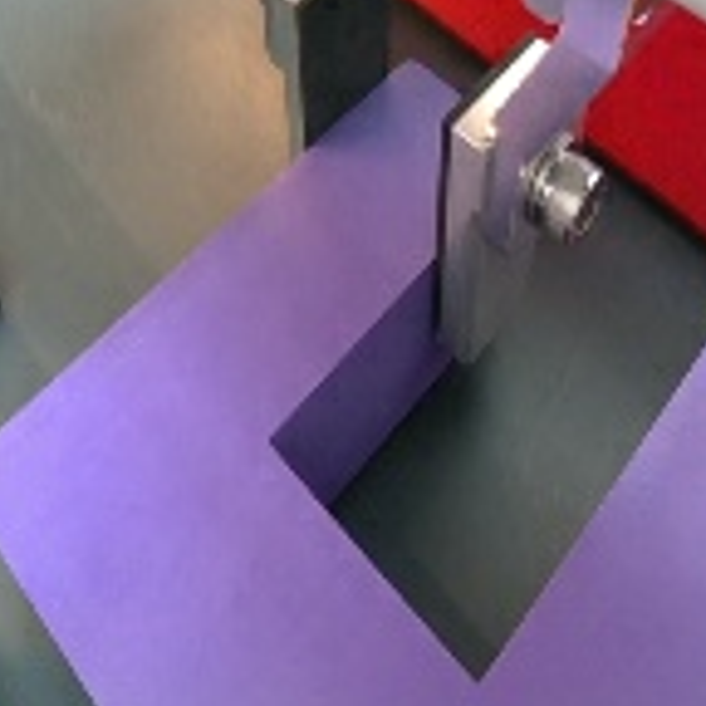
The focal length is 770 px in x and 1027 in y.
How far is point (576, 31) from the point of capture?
118 millimetres

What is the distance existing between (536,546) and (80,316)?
0.326 feet

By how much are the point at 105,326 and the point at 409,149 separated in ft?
0.225

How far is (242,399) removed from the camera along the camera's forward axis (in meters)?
0.123

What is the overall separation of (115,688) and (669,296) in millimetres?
127

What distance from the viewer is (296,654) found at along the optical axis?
103 millimetres

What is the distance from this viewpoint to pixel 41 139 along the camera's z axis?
18.7cm

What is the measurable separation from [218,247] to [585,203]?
0.208ft

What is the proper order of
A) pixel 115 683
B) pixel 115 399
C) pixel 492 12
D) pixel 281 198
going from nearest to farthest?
pixel 115 683, pixel 115 399, pixel 281 198, pixel 492 12

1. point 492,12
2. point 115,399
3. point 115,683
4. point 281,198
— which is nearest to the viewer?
point 115,683

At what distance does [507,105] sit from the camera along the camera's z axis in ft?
0.384

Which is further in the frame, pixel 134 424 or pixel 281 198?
pixel 281 198

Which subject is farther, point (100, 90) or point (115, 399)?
point (100, 90)

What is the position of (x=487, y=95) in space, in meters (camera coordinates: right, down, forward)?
(0.021, -0.030, 0.120)

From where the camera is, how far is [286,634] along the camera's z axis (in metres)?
0.105

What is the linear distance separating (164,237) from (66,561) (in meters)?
0.076

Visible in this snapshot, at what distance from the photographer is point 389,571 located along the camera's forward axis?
0.136 meters

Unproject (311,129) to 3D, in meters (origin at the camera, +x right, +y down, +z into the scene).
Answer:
(-0.008, -0.033, 0.152)

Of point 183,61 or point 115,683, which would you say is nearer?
point 115,683

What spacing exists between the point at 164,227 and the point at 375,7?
6.1 cm

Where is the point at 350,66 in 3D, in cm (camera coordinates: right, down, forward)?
(0.0, -4.1, 15.0)

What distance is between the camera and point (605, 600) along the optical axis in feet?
0.347

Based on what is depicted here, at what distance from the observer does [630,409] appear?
15.2 cm
